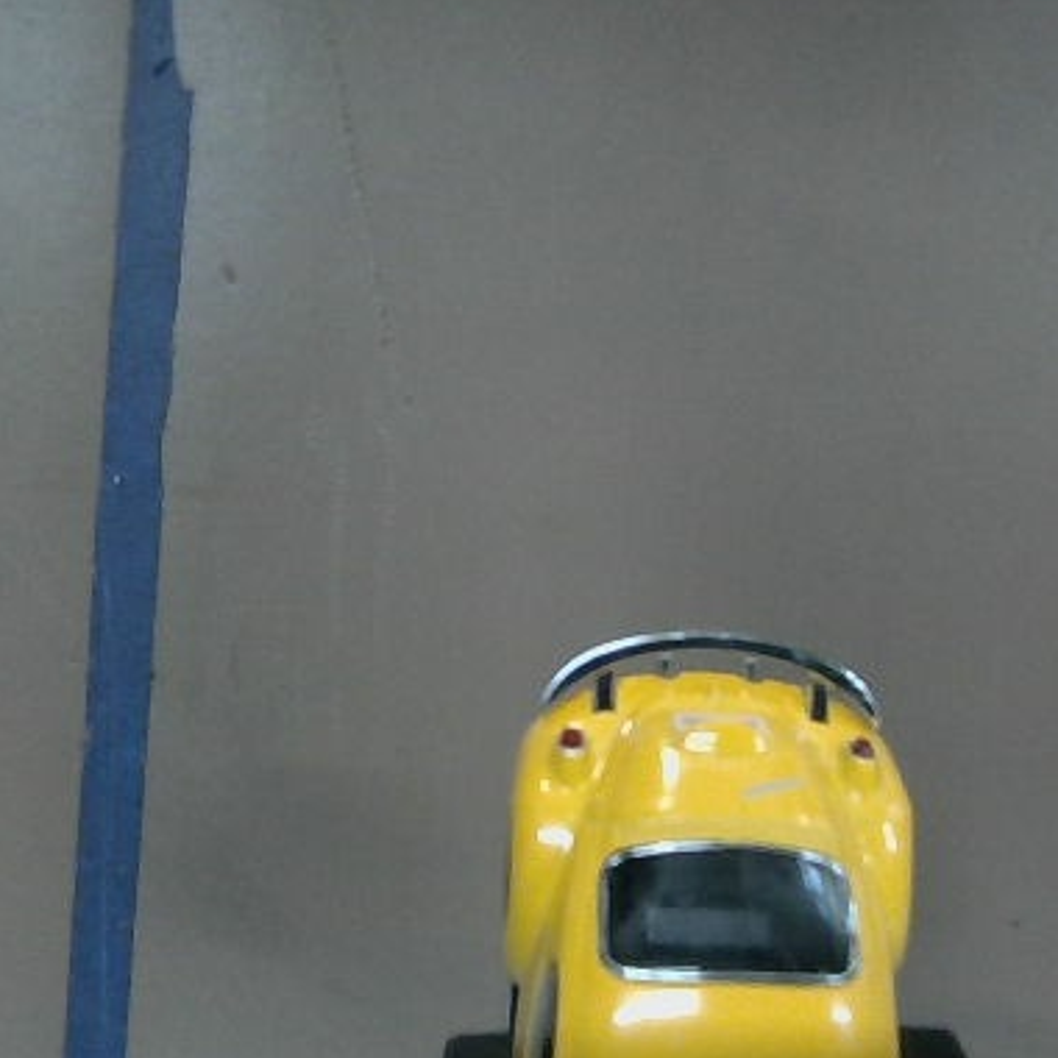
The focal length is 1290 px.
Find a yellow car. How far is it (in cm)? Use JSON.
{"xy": [711, 864], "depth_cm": 13.8}
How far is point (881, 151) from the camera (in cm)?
21.6
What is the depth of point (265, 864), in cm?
21.9
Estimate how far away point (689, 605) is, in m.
0.222
